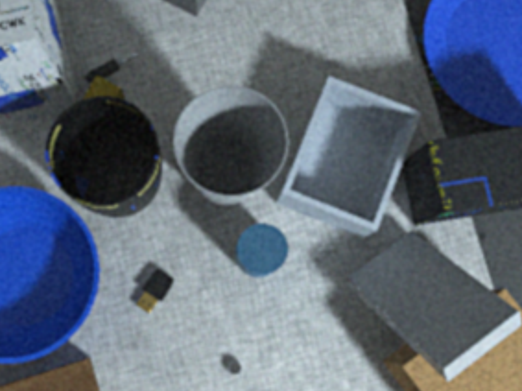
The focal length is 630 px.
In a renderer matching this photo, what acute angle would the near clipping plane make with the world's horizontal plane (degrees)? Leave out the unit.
12
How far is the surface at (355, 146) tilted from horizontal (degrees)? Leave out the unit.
0
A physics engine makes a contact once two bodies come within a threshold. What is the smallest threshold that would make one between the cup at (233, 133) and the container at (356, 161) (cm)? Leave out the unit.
1.6
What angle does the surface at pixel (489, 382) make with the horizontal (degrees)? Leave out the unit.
0
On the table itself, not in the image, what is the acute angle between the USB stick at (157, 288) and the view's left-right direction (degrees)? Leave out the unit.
58
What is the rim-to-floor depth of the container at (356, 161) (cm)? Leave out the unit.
3.9
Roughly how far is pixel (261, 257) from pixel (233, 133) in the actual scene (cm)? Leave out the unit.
9.1
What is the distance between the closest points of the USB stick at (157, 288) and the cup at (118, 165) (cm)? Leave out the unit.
4.5
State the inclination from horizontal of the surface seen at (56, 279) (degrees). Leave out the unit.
0
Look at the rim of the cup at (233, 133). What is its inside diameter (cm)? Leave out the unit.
6.7
